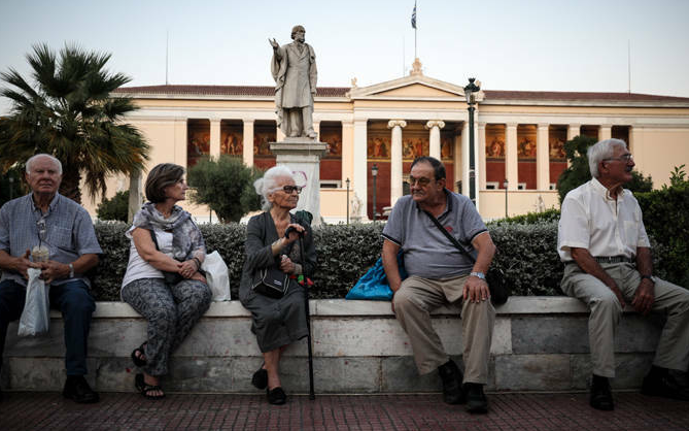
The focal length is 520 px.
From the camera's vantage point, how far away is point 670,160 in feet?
143

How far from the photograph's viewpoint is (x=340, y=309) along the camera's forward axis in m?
3.68

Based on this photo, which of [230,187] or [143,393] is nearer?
[143,393]

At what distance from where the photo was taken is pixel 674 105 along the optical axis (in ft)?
140

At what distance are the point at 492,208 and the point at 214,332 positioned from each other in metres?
40.2

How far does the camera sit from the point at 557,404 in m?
3.39

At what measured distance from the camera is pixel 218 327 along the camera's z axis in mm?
3687

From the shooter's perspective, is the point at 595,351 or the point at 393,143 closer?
the point at 595,351

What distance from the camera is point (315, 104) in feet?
130

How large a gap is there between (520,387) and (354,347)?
121 centimetres

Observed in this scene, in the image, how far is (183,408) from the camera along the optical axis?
10.8 ft

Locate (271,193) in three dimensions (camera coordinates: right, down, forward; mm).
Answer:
(-520, -157, 3726)

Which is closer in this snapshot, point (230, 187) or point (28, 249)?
point (28, 249)

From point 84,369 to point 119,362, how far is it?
0.31 metres

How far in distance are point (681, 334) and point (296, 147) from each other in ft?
23.3

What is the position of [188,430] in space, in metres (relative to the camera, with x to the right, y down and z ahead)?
(-0.86, 1.19, 2.90)

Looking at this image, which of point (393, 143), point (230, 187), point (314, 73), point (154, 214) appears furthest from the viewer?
point (393, 143)

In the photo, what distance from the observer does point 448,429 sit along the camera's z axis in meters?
2.90

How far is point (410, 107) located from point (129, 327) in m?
38.4

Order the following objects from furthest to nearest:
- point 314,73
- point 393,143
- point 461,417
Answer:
1. point 393,143
2. point 314,73
3. point 461,417

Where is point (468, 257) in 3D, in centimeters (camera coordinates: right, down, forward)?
(85, 29, 361)

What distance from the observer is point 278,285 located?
3.50 m

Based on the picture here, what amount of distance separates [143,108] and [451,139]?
24809 mm
